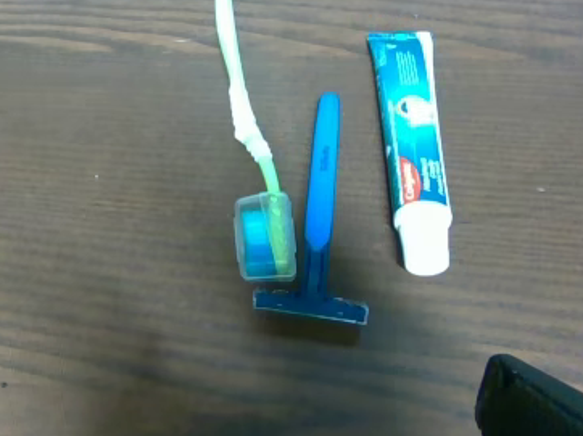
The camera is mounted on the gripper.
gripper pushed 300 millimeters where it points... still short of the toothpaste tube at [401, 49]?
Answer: No
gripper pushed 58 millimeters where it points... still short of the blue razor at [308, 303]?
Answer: Yes
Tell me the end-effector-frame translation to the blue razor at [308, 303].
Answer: Right: 3.4 centimeters, down: 4.7 centimeters, forward: 8.8 centimeters
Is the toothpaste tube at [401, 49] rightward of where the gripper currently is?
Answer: Yes
